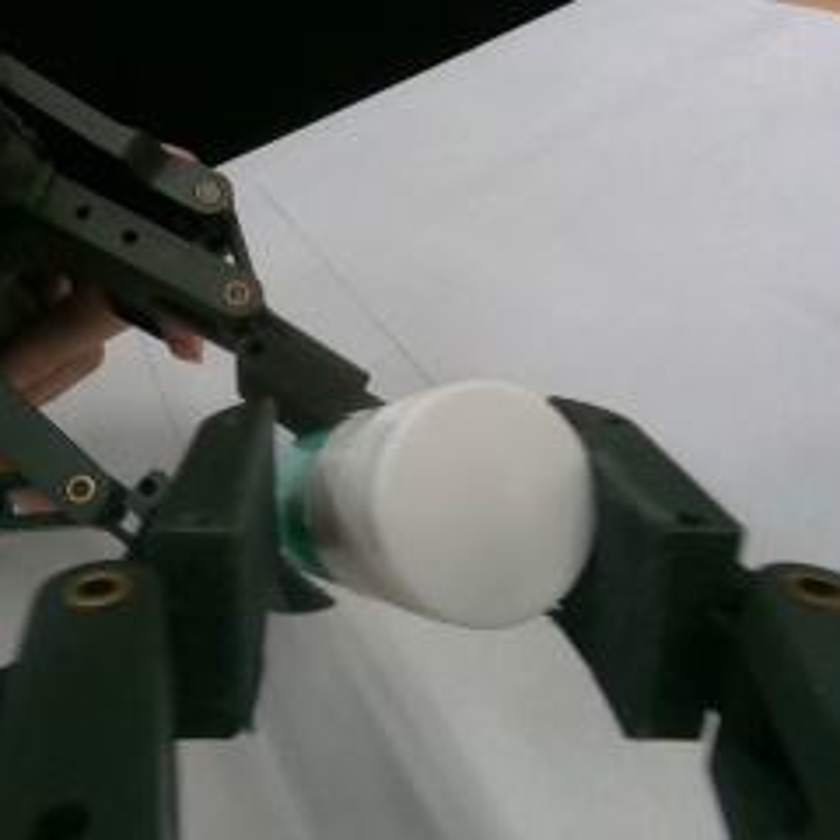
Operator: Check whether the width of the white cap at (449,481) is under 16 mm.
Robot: no
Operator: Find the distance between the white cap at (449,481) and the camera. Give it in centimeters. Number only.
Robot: 8.3
